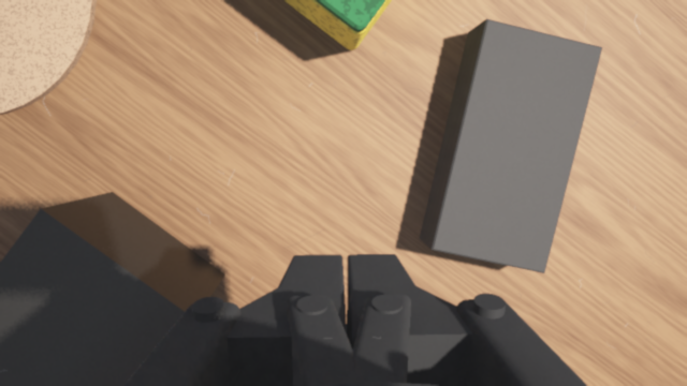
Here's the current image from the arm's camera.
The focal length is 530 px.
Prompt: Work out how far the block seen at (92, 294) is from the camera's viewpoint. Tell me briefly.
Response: 15.8cm or so.

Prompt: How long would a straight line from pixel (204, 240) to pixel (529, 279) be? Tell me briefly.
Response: Just about 13.5cm.

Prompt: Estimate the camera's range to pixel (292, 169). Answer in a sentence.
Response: I'd estimate 21.3cm.

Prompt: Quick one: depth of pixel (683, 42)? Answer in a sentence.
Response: Pixel (683, 42) sits about 21.6cm away.

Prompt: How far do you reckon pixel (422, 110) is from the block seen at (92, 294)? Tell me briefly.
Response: Estimated: 13.5cm.

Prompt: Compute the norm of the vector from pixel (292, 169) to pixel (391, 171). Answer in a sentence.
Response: The distance is about 4.0cm.

